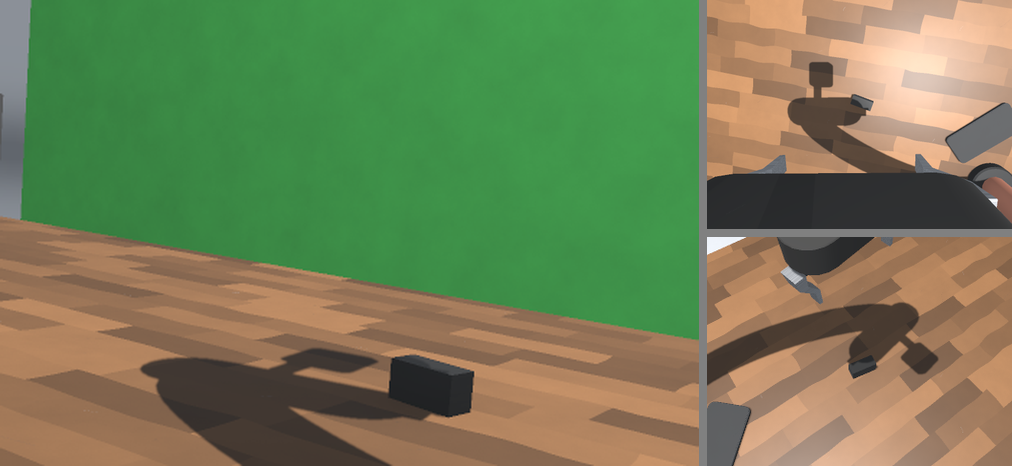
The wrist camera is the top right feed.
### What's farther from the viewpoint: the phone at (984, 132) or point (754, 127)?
Point (754, 127) is further.

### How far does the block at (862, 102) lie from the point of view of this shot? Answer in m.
Its depth is about 0.359 meters.

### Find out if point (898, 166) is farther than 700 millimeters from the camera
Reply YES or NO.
NO

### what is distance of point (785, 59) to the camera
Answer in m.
0.377 meters or so.

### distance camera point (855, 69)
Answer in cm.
It's roughly 36.8 centimeters from the lens.

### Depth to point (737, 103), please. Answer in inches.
Roughly 16.1 inches.

